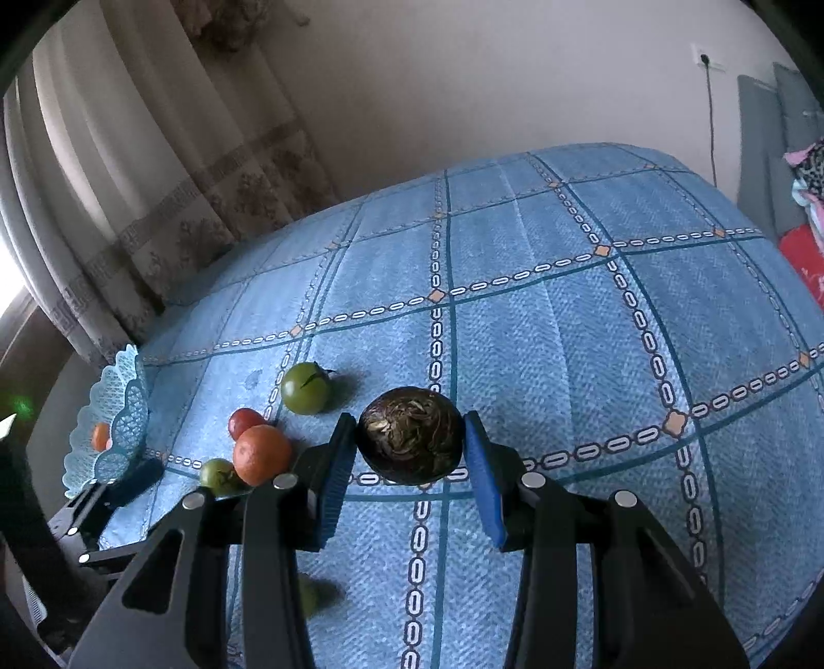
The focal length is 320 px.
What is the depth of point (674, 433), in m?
0.103
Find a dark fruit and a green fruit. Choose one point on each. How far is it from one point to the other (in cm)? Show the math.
Dark fruit: pixel (410, 433), depth ≈ 10.6 cm
Green fruit: pixel (304, 386), depth ≈ 18.4 cm
Offset across the image ≈ 6.4 cm
Depth offset = 18.4 - 10.6 = 7.8 cm
Total distance = sqrt(offset across the image^2 + depth offset^2) = sqrt(6.4^2 + 7.8^2) = 10.1 cm
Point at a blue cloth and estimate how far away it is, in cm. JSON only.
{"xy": [585, 296], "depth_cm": 17.3}
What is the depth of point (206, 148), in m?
0.527
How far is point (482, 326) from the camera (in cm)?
19.5
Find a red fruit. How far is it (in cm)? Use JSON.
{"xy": [244, 419], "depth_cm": 18.6}
